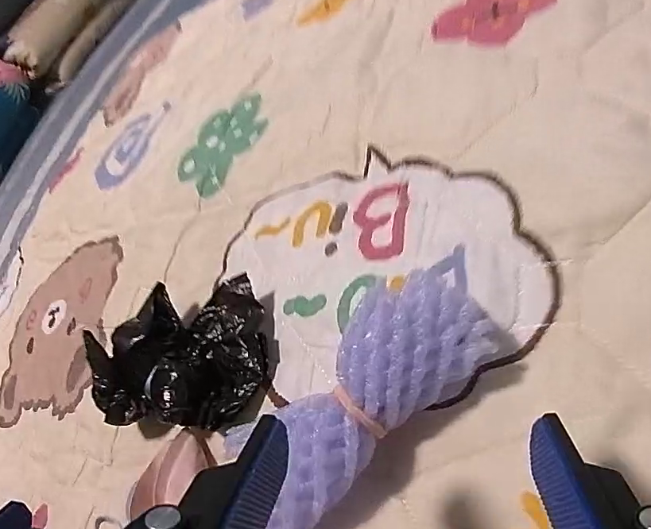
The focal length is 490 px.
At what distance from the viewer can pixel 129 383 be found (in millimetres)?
260

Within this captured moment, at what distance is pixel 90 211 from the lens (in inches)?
19.33

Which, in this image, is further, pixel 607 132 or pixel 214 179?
pixel 214 179

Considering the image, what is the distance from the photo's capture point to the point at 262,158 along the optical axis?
33.6 cm

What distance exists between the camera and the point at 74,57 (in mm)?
1420

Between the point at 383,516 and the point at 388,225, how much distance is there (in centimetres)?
13.5

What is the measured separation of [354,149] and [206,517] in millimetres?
239

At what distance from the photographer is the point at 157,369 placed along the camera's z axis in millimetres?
250

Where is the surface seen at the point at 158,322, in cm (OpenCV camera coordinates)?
(-9.5, 3.1, 26.4)

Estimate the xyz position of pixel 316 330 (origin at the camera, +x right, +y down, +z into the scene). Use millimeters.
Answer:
(-4, 31, 231)

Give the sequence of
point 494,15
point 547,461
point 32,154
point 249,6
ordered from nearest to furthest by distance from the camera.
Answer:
point 547,461 → point 494,15 → point 249,6 → point 32,154

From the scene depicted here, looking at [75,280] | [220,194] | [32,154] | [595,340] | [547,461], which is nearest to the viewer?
[547,461]

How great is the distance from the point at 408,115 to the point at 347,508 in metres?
0.211

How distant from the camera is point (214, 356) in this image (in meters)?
0.247

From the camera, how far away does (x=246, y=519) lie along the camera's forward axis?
8.8 cm

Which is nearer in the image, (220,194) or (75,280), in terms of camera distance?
(220,194)

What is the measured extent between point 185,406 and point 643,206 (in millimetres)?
229

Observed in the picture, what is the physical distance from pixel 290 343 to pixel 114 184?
1.146ft

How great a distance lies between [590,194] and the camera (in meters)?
0.179

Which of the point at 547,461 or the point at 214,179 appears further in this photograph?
the point at 214,179

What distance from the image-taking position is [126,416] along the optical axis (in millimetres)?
256

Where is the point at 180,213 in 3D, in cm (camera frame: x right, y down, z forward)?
(-11.4, -4.0, 36.8)

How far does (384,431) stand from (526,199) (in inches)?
4.51
